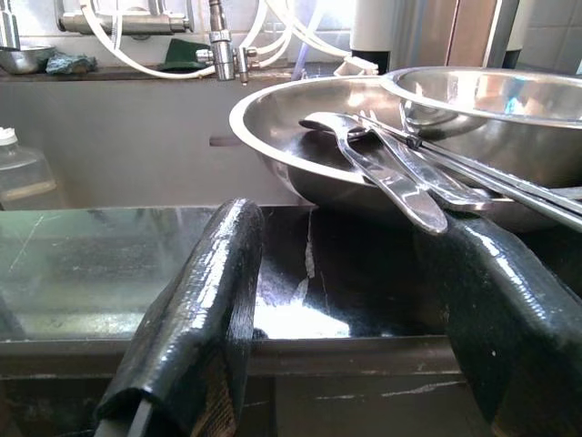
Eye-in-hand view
relative depth the wide steel plate at (272, 117) wrt pixel (83, 351)	10.9 cm
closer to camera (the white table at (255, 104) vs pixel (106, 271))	not in view
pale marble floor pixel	no pale marble floor visible
